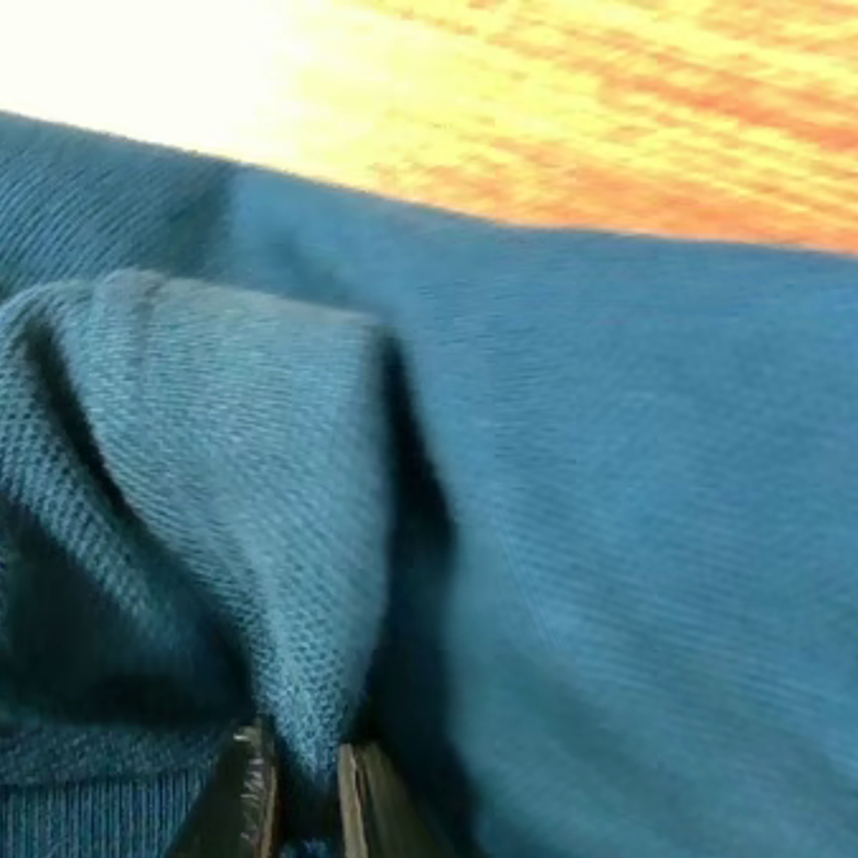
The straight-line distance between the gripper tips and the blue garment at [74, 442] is 5.1 cm.
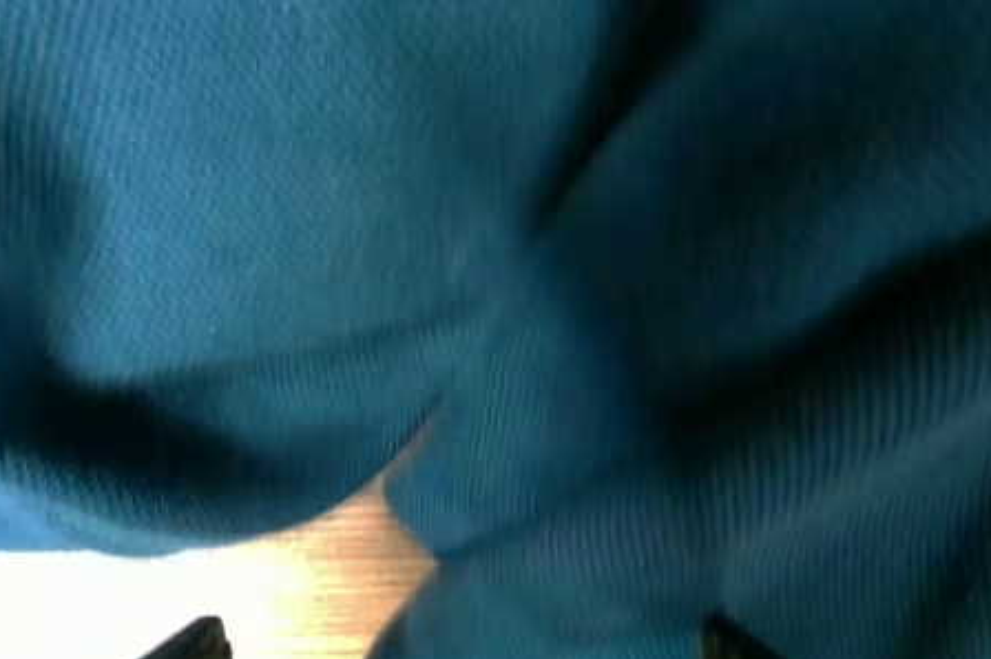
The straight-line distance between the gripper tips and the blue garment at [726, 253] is 6.7 cm.
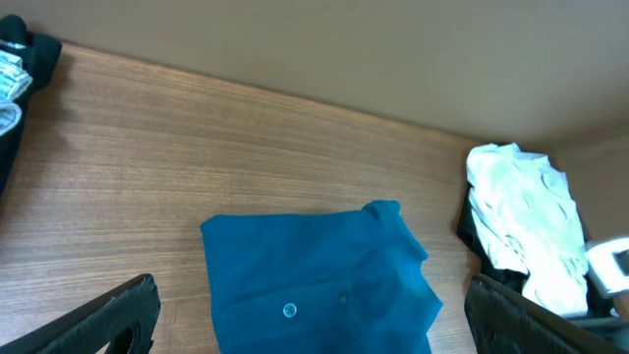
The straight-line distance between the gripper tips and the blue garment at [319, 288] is 28.3 cm.
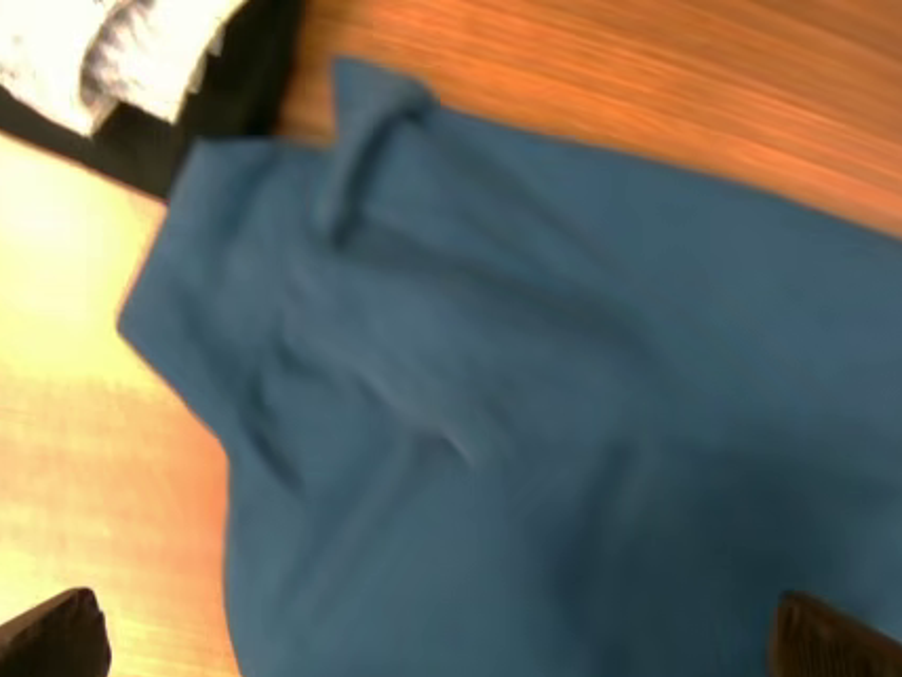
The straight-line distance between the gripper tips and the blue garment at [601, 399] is 30.0 cm.
